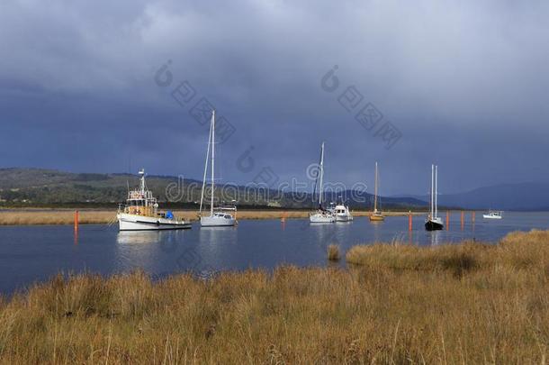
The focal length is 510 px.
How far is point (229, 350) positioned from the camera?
23.1 ft

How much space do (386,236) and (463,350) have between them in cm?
5226

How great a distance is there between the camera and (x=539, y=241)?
96.5 ft

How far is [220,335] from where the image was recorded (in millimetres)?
8461

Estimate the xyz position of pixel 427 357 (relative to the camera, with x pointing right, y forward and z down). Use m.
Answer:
(1.93, 6.36, 2.19)

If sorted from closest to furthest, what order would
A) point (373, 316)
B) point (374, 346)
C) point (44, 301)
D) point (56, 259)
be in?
point (374, 346) < point (373, 316) < point (44, 301) < point (56, 259)

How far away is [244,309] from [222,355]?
3364mm

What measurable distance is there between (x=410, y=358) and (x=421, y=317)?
3414mm

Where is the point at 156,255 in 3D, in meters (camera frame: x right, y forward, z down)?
(-8.35, 35.75, 5.14)

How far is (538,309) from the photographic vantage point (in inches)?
401

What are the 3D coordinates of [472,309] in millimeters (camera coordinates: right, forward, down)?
(3875, 9898, 2478)

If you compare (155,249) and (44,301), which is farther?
(155,249)

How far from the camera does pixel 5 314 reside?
914 centimetres

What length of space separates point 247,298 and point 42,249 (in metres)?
32.1

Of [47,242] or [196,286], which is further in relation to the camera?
[47,242]

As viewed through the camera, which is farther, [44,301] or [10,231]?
[10,231]

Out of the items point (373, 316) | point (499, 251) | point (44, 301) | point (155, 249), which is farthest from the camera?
point (155, 249)

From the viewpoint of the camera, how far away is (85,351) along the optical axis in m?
7.50

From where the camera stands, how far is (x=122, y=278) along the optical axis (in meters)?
13.6

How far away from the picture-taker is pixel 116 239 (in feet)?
165

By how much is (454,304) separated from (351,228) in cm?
6723

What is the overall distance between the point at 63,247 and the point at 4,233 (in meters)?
17.8

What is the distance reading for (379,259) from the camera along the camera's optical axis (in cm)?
2647
